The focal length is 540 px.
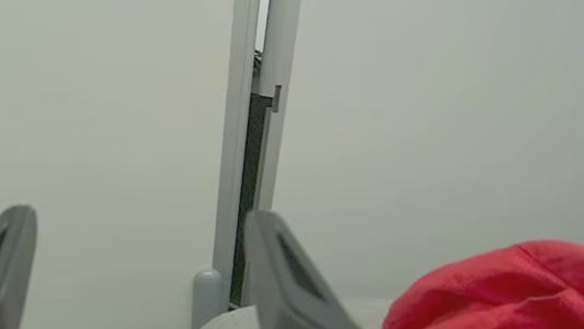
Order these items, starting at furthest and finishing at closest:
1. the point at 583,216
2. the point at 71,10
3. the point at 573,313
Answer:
the point at 583,216, the point at 71,10, the point at 573,313

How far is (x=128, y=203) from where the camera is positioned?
672 millimetres

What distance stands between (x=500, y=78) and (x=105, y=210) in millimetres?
540

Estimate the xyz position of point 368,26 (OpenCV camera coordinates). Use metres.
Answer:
(0.087, -0.166, 0.703)

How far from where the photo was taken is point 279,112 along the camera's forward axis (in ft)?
2.300

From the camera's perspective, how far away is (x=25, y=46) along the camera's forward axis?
573mm

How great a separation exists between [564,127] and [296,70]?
1.289 ft

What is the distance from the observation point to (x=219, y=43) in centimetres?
65.0

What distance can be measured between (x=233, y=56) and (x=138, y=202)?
8.70 inches

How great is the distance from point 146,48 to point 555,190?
615 mm

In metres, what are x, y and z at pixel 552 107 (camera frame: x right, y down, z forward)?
(0.337, -0.074, 0.823)

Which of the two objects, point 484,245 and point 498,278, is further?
point 484,245

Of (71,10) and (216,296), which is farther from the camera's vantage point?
(216,296)

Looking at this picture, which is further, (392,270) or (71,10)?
(392,270)

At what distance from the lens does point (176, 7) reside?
2.035ft

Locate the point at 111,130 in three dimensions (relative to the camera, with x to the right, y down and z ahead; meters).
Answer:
(-0.220, -0.044, 0.637)

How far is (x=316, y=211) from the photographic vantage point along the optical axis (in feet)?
2.508

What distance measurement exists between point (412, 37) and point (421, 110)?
0.097 m

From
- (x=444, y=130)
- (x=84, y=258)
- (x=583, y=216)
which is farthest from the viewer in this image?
(x=583, y=216)

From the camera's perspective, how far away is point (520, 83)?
0.794 meters

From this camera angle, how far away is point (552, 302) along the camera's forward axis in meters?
0.270

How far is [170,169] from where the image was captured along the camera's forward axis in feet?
2.225

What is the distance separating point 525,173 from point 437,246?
154 millimetres
